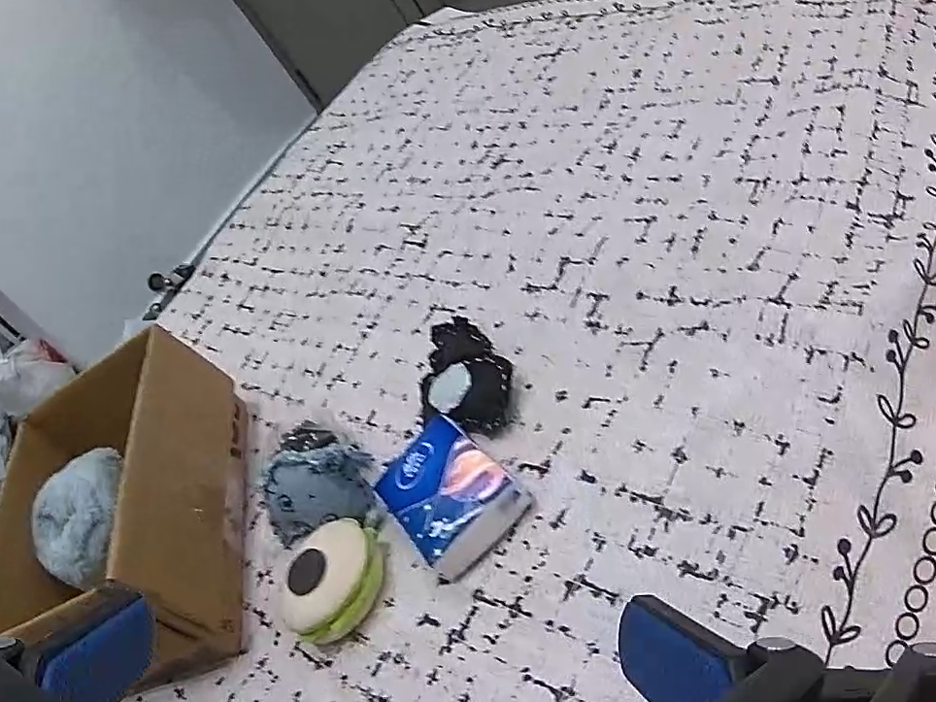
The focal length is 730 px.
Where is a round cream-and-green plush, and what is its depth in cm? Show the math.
Pixel: (332, 579)
Edges: (311, 644), (354, 520)
Span in pixels = √((354 - 311)² + (644 - 520)²) = 131 px
Actual span ≈ 6.3 cm
Depth = focal length · actual span / span in pixels = 730 · 6.3 / 131 = 35.1 cm
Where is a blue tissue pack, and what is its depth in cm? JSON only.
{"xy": [452, 506], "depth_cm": 31.2}
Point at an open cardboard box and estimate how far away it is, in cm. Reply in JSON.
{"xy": [178, 503], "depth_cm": 38.3}
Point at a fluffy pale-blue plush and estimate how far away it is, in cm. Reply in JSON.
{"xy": [77, 518], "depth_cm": 42.7}
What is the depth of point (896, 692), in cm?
6.6
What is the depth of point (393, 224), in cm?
52.7
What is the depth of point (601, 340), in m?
0.356
